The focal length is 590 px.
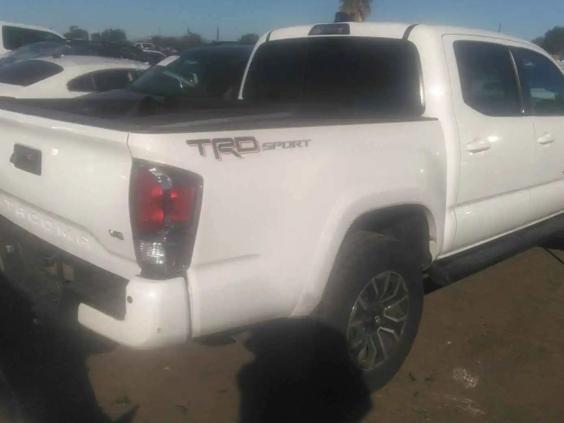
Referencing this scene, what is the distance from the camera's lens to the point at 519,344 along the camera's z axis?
398 cm

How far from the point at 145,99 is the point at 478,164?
206cm

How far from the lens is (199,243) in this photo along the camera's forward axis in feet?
7.58

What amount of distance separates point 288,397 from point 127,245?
1.44 m

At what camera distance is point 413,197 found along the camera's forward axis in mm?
3193

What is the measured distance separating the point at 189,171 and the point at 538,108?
319cm

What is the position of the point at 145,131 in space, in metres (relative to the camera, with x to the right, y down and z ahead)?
(-0.51, -0.30, 2.20)

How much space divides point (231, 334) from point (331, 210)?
73 centimetres

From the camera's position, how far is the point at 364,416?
3128 mm

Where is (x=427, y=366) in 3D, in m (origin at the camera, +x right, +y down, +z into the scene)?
(0.91, 0.97, 3.65)

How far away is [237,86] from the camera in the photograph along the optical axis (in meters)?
7.13

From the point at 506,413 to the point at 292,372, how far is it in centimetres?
120

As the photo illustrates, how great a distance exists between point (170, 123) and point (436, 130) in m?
1.67

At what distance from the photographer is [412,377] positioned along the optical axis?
3.52m

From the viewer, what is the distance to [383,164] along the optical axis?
9.80ft

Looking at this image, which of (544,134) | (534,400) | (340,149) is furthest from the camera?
(544,134)

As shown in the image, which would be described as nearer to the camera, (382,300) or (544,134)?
(382,300)

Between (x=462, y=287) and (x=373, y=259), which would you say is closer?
(x=373, y=259)

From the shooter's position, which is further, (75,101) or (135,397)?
(75,101)

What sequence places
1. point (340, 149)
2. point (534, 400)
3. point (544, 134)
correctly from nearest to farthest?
point (340, 149) → point (534, 400) → point (544, 134)

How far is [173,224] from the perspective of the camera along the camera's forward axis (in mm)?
2261

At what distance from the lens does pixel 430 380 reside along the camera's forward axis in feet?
11.5

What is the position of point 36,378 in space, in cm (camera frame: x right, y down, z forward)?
(-137, 93, 331)
